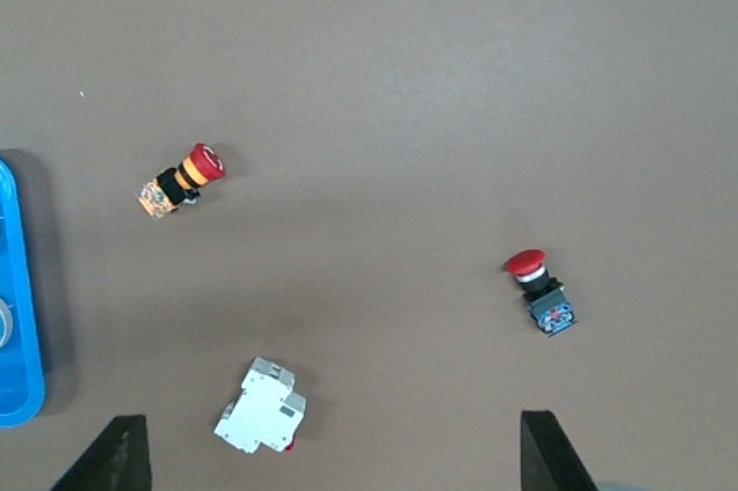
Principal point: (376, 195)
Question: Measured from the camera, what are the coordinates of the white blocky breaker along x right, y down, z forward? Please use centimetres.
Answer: [-10.9, 20.0, 59.5]

